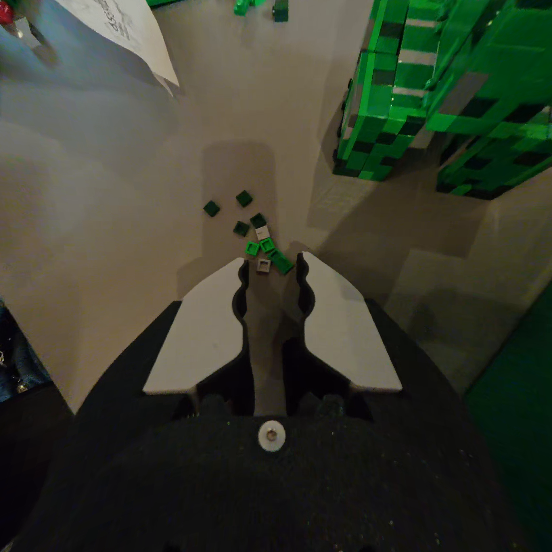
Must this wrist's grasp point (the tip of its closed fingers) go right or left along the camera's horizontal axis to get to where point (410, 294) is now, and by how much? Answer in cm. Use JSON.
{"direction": "right", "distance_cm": 8.2}

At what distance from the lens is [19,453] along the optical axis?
15.3 centimetres

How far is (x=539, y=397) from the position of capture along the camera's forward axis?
0.307 ft

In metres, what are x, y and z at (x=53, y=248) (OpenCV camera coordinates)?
(-0.153, -0.019, 0.159)

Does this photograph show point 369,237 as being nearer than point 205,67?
Yes

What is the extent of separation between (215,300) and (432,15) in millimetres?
163

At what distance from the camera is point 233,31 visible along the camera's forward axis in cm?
17.1

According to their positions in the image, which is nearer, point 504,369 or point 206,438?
point 206,438

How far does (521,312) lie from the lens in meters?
0.132

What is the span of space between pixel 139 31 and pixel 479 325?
10.19 inches

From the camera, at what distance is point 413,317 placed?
0.137 meters

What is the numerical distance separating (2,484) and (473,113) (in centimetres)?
32.5

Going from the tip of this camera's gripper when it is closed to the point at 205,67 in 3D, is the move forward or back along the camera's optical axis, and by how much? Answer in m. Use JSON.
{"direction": "forward", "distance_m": 0.025}

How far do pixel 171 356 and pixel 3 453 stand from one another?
0.193 m

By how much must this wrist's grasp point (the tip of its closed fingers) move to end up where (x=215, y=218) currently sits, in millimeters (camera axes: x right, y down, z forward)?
(-39, -29, 10)

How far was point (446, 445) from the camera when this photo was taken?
0.052m

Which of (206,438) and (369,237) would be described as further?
(369,237)

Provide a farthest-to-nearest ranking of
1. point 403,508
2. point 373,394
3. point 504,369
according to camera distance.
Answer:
point 504,369
point 373,394
point 403,508

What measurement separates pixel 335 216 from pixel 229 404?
0.430ft

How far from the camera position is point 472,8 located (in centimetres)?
8.1

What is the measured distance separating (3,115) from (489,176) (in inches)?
13.05

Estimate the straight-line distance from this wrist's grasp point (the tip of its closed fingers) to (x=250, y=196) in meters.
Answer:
0.045

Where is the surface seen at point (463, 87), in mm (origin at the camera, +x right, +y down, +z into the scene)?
(66, -66, 81)

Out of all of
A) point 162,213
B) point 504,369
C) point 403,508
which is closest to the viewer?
point 403,508

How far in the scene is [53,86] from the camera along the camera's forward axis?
176 millimetres

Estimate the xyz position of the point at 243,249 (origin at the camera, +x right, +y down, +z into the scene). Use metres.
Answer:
(-0.021, -0.017, 0.150)

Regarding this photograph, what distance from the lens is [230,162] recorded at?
0.158 metres
